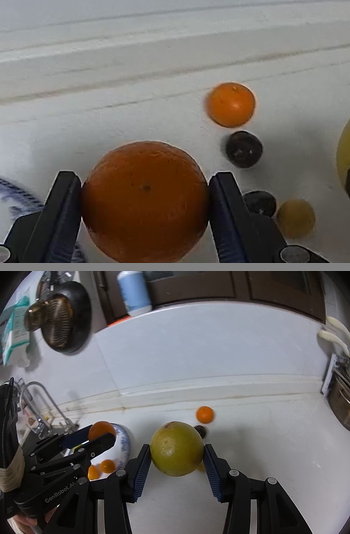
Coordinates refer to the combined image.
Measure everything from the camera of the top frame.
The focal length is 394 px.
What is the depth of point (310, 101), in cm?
38.2
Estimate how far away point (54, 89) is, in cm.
35.0
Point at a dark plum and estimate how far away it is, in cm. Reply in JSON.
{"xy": [242, 147], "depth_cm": 29.5}
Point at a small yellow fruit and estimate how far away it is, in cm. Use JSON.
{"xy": [296, 216], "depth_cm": 24.8}
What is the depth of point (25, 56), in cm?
32.4
